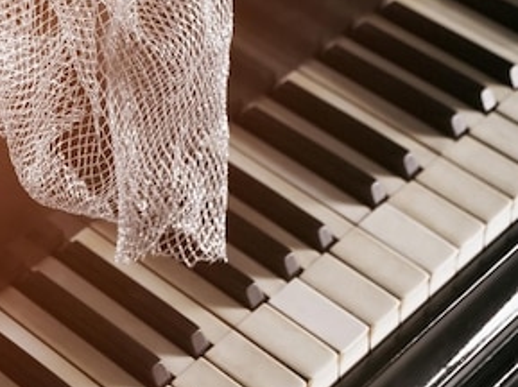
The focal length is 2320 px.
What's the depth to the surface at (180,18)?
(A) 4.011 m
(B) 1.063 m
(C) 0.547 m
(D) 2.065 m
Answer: (B) 1.063 m
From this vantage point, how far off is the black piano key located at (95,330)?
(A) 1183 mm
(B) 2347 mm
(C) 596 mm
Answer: (A) 1183 mm
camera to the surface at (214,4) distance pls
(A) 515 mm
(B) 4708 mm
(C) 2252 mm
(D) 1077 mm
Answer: (D) 1077 mm
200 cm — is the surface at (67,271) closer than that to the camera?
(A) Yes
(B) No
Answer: (A) Yes
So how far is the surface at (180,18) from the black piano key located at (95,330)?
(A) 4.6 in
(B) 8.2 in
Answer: (B) 8.2 in
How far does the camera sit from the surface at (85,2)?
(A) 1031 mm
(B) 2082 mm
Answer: (A) 1031 mm
